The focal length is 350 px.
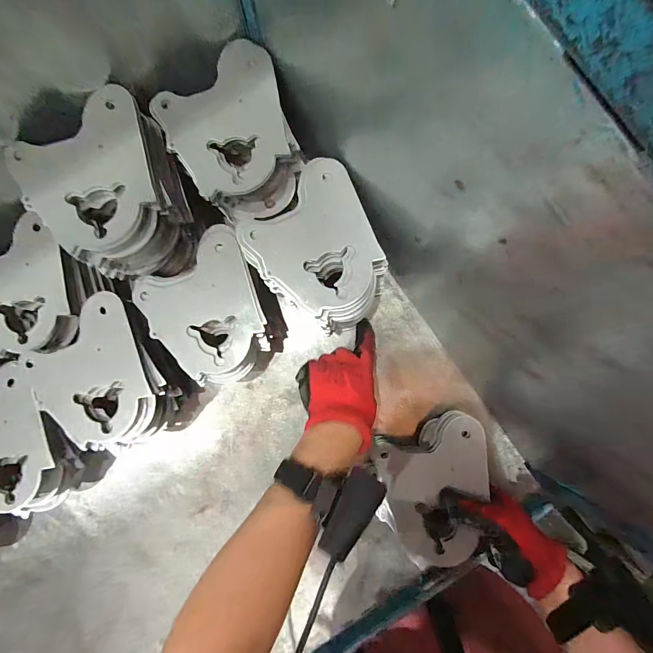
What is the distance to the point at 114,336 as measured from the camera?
381 millimetres

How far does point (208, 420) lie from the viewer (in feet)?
1.543

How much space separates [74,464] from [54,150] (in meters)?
0.350

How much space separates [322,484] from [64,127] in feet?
1.333

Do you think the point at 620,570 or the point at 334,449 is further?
the point at 620,570

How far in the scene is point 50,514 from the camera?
0.458m

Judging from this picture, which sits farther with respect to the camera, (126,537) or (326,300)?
(126,537)

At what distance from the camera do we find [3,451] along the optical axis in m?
0.398

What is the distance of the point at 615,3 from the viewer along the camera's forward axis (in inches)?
3.92

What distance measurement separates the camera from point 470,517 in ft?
1.259

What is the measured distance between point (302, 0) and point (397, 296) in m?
0.324

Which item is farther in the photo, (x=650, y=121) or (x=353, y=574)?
(x=353, y=574)

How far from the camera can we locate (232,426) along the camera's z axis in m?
0.471

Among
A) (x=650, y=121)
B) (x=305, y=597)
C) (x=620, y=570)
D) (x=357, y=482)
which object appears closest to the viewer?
(x=650, y=121)

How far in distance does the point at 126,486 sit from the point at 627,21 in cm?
58.6

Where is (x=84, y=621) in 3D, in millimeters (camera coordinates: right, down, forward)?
(-328, 399, 474)

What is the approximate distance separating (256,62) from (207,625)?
490 millimetres

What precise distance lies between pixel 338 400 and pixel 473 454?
0.178 m

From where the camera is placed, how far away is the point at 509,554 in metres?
0.361

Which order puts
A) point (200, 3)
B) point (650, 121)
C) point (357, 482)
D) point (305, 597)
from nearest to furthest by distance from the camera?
point (650, 121) < point (357, 482) < point (200, 3) < point (305, 597)

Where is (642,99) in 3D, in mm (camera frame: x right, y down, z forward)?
(97, -69, 107)

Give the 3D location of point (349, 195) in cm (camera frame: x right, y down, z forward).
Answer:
(2.4, -13.9, 37.3)

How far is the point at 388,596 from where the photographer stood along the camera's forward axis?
17.81 inches
